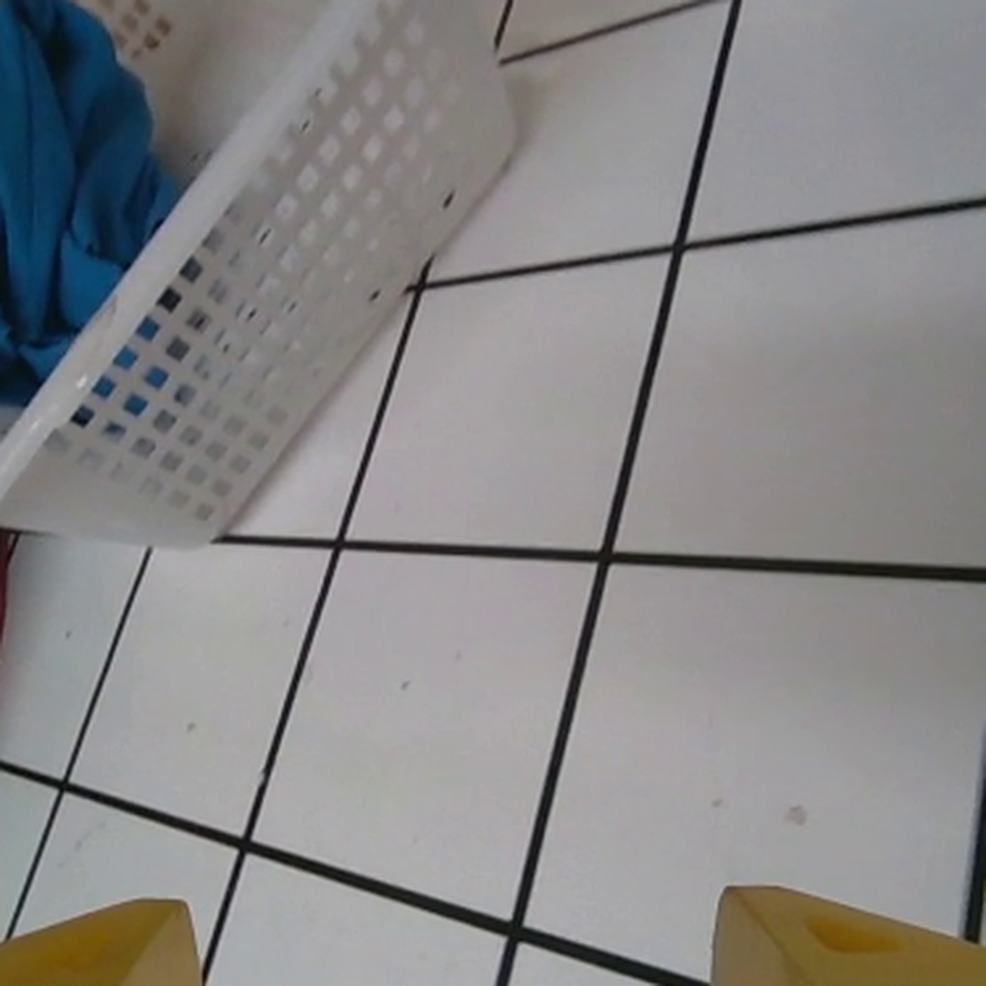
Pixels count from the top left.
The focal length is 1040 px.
If the camera pans steadily, which direction, left or right, makes the white basket at x=314, y=56 drop out of view soonest?
right

If the left and right halves of the photo were swapped, would the blue cloth at x=17, y=198 end up in the right half?
yes

Suppose the photo fades out column by column, beginning on the right. Is the blue cloth at x=17, y=198 gone before the middle of the picture?
no

